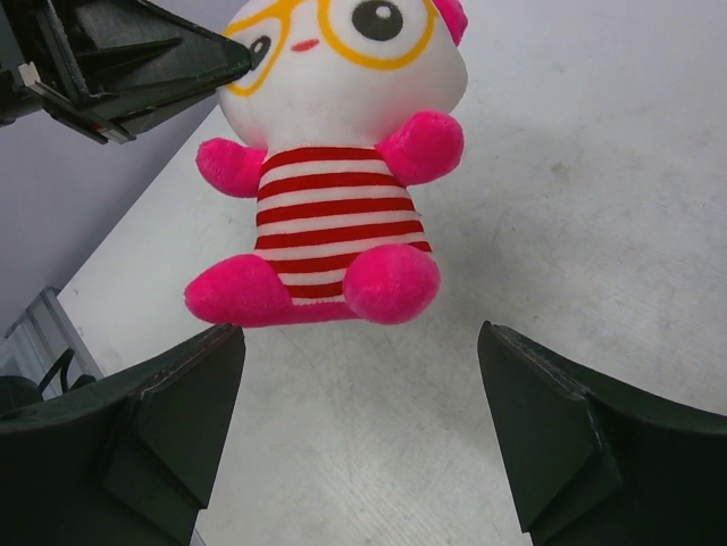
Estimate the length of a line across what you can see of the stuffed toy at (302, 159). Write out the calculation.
Physical size ≈ 12.1 cm
Edges: (199, 150), (448, 172)
Apparent size = √((448 - 199)² + (172 - 150)²) = 250 px
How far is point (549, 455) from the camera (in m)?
0.096
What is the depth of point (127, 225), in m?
0.613
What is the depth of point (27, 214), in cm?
56.5
